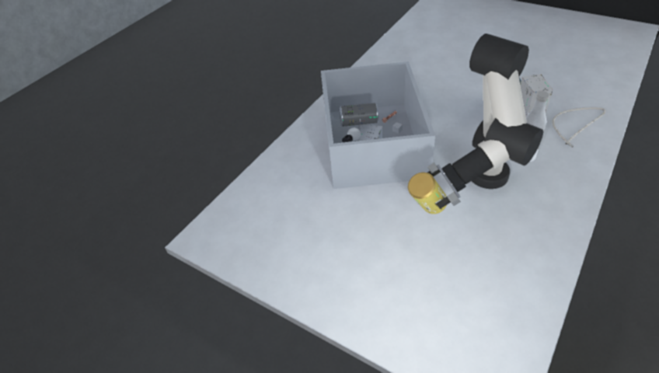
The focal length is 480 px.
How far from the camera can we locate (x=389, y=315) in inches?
45.78

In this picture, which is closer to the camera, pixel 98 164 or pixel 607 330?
pixel 607 330

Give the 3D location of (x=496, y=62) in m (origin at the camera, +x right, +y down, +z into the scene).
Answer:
(0.371, -0.275, 1.068)

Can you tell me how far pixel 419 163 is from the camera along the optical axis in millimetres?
1428

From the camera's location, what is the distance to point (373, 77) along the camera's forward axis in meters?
1.658

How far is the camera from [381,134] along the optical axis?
157.1 cm

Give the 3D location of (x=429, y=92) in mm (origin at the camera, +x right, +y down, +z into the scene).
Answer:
(372, -352, 1794)

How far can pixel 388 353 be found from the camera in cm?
109.7

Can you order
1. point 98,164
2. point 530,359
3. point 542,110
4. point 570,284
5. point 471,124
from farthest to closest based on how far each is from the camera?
point 98,164, point 471,124, point 542,110, point 570,284, point 530,359

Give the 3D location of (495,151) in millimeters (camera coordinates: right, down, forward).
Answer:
(375, -80, 1089)

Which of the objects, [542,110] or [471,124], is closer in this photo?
[542,110]

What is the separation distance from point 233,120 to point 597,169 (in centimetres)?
192.2

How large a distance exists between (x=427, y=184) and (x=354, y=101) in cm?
70.3

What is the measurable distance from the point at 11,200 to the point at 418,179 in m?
2.249

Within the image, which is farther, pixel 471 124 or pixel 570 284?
pixel 471 124

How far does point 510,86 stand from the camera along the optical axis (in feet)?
3.528

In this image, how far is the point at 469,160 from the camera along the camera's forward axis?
1.110 m

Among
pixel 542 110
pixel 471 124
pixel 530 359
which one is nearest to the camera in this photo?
pixel 530 359

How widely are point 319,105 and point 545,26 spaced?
1068 millimetres

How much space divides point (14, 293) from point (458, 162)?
1.935 metres

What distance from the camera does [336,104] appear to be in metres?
1.727

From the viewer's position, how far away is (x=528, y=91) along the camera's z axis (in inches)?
59.97

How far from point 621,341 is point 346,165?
118.1 cm
